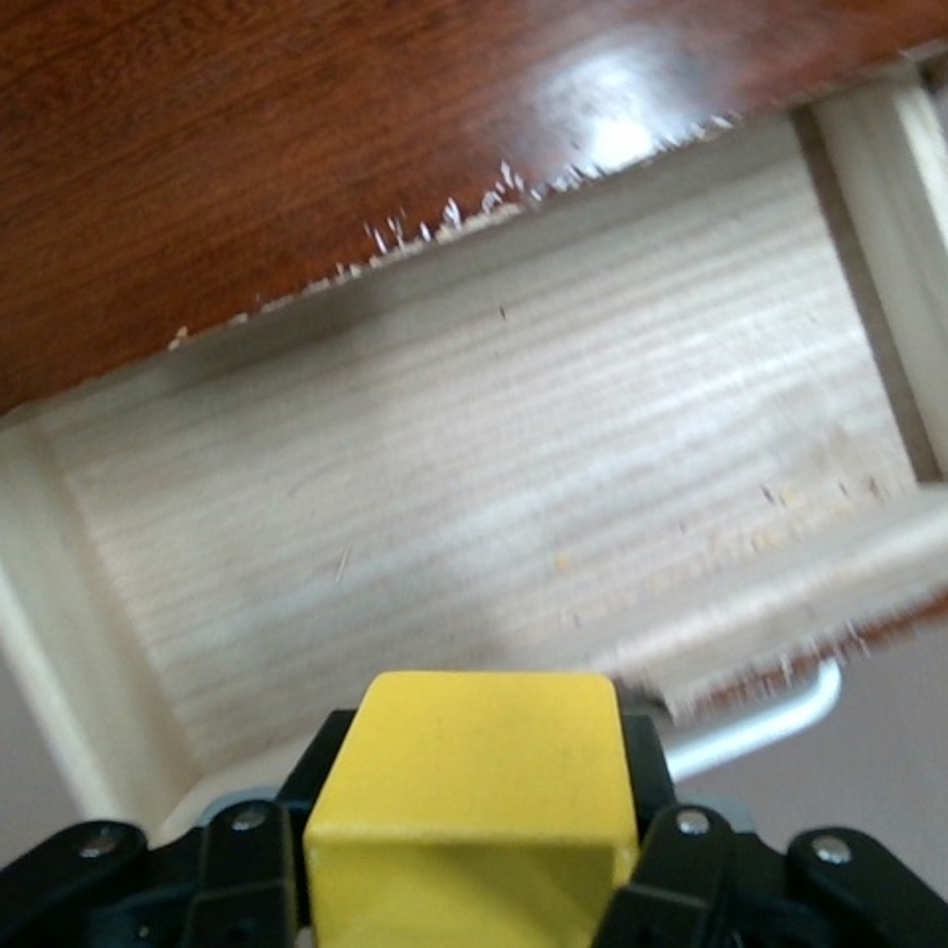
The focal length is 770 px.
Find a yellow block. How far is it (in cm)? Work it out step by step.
Location: (473, 818)
Endpoints: (315, 809), (632, 809)
Size in the image = 632 − 315 = 317 px
Real size ≈ 4.9 cm
Distance from the camera = focal length × real size / size in the image = 770 × 4.9 / 317 = 11.9 cm
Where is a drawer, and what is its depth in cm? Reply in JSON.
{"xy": [684, 429], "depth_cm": 28.5}
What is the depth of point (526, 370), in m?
0.282
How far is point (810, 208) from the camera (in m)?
0.279
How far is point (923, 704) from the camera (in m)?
0.411
